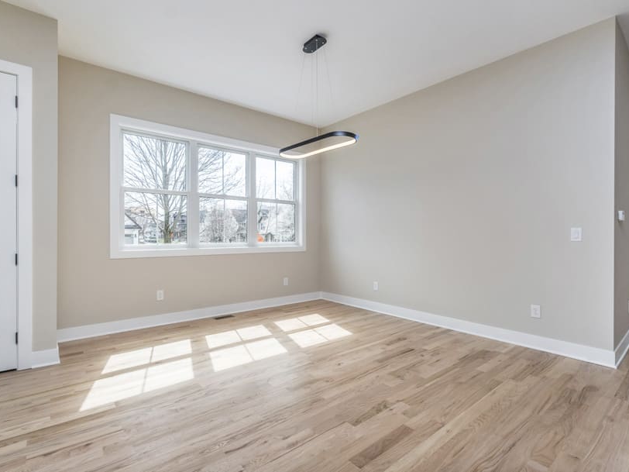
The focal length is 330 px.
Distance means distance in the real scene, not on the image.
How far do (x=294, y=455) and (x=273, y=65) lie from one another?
3.66 meters

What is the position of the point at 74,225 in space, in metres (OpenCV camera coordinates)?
(-2.62, -0.11, 3.54)

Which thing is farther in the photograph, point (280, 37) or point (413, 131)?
point (413, 131)

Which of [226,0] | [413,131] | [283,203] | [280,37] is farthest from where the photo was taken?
[283,203]

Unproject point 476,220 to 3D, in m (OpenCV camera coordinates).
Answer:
(1.86, -0.18, 3.79)

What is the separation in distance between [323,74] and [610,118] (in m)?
2.82

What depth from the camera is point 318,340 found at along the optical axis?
358cm

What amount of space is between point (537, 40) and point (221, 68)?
10.8 feet

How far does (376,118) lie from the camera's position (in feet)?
16.1

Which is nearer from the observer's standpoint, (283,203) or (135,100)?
(135,100)

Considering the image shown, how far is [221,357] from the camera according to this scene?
3.05m

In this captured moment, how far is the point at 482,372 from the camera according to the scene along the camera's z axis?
9.04ft

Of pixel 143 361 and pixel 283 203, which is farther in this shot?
pixel 283 203

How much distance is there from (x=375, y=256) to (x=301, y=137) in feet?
7.95

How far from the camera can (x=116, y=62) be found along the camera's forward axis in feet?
11.8

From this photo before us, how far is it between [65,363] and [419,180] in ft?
14.2

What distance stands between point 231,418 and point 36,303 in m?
2.15

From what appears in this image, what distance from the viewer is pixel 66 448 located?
175cm

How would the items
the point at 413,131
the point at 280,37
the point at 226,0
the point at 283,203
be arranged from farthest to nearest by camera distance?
the point at 283,203 > the point at 413,131 > the point at 280,37 > the point at 226,0

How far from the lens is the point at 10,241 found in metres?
2.73

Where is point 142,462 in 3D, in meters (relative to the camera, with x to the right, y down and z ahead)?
(-0.87, 1.15, 1.65)

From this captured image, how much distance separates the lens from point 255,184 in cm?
515

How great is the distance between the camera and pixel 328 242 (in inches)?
227
